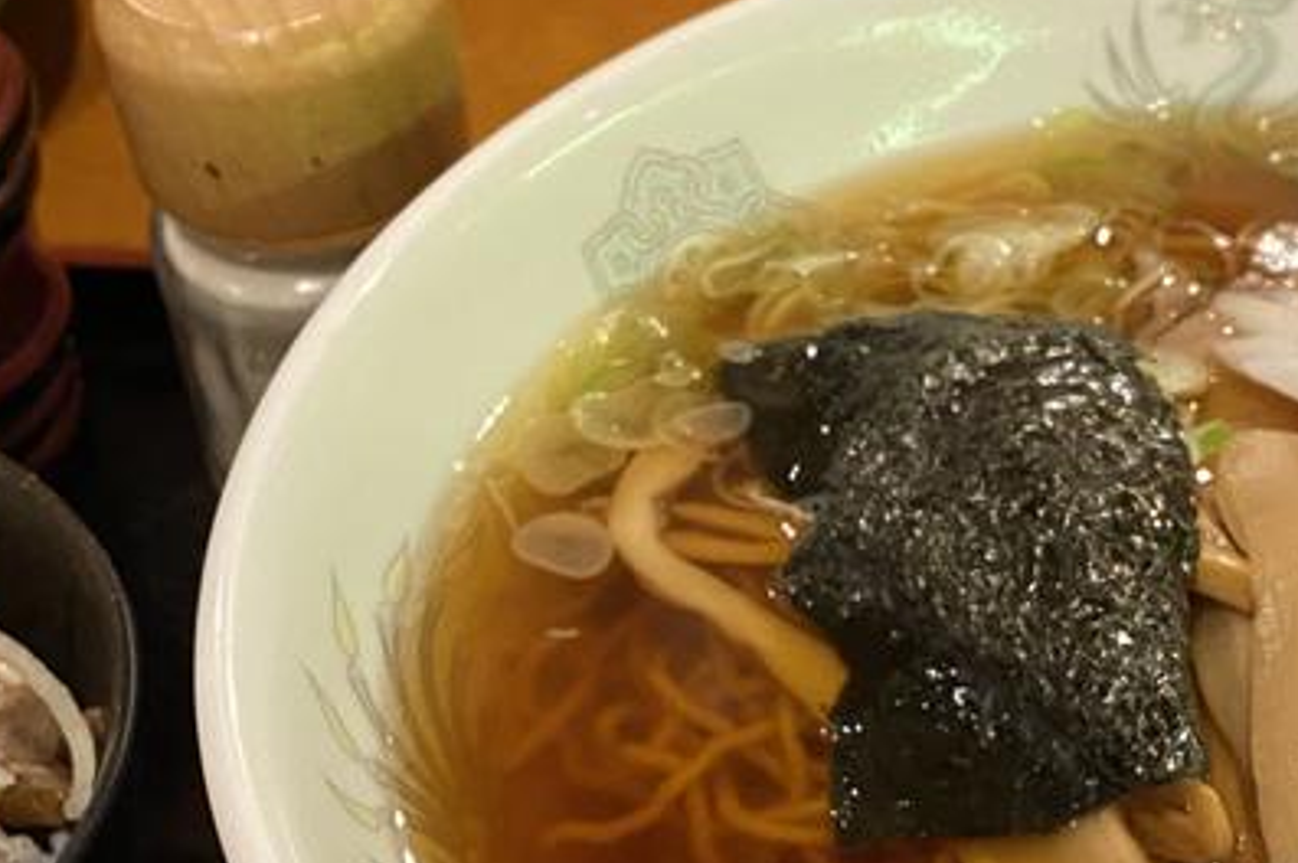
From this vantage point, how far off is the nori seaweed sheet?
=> 38.4 centimeters
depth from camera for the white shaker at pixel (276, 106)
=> 41.2 centimeters
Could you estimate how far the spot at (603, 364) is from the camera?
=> 43.5 centimeters
